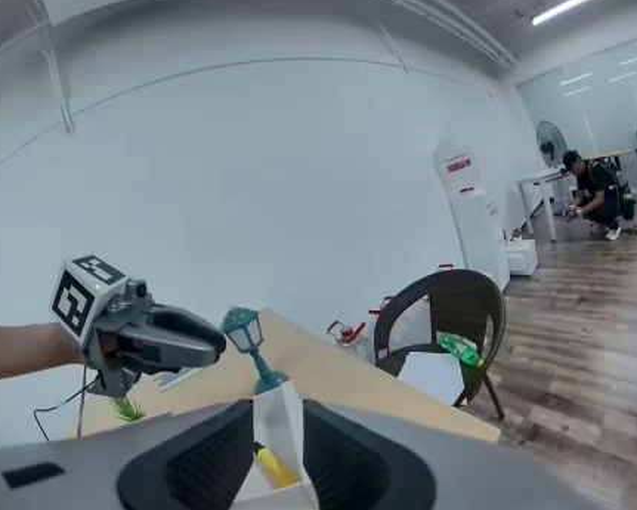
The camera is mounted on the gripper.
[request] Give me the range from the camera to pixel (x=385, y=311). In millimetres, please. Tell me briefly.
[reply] From the viewpoint of this photo, pixel (x=385, y=311) is 1005 millimeters away.
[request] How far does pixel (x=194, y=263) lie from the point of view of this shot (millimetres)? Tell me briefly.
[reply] Pixel (x=194, y=263) has a depth from the camera of 925 millimeters.
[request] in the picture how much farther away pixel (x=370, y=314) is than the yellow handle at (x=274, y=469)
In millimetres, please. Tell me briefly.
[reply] Relative to the yellow handle at (x=274, y=469), pixel (x=370, y=314) is further back by 942 millimeters.
